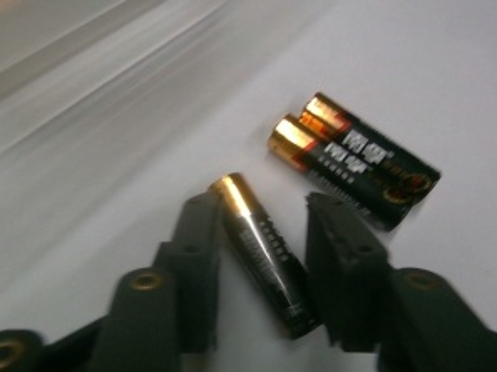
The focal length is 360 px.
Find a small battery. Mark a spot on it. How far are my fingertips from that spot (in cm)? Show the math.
Where the fingertips would meet: pixel (258, 225), depth ≈ 11.4 cm
Small battery: pixel (275, 268), depth ≈ 9.2 cm
Ahead = object depth - fingertip depth = 9.2 - 11.4 = -2.2 cm
Right of the fingertips ≈ 0.2 cm
Down from the fingertips ≈ 1.0 cm
Distance = √(ahead² + right² + down²) = √((-2.2)² + 0.2² + 1.0²) = 2.4 cm
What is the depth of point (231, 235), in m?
0.10
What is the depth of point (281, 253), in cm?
9.3
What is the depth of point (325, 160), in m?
0.12
